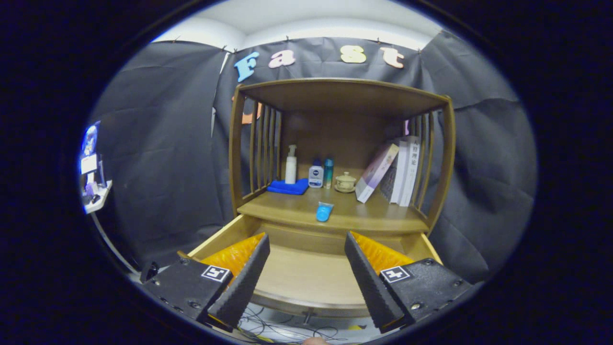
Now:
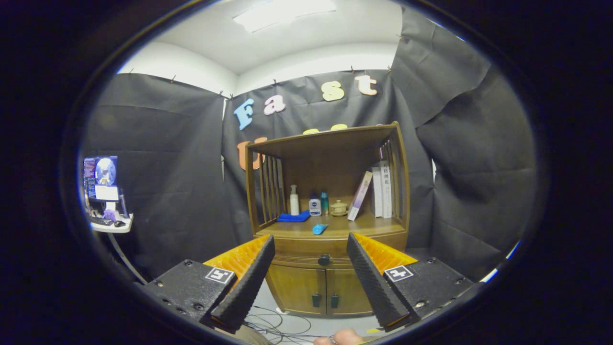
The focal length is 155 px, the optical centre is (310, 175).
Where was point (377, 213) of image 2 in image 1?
[393, 199]
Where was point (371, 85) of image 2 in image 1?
[398, 59]
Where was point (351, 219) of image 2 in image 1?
[362, 201]
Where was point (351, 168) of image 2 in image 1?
[367, 136]
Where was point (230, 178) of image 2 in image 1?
[219, 132]
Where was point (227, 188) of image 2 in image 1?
[214, 145]
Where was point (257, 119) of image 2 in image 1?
[260, 72]
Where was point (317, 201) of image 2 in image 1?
[319, 169]
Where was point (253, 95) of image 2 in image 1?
[260, 49]
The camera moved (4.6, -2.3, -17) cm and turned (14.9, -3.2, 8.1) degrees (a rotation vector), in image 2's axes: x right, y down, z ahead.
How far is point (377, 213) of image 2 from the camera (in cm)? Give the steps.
Same point in image 1: (393, 199)
Lens distortion: too large to triangulate
Depth by eye: about 59.4 cm
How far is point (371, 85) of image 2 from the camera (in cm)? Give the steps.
Same point in image 1: (398, 59)
Lens distortion: too large to triangulate
Depth by eye: about 115.6 cm
